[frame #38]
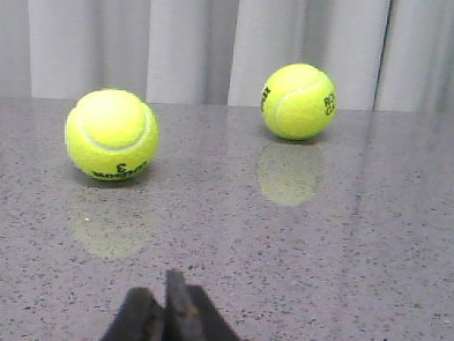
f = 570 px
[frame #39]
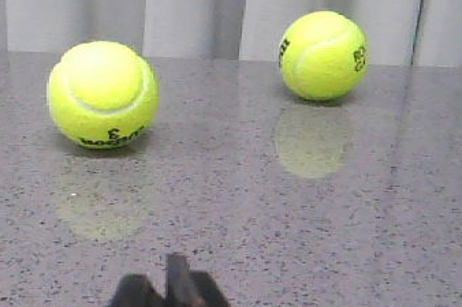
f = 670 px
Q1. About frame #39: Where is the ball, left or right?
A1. left

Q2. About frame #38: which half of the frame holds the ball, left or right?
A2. right

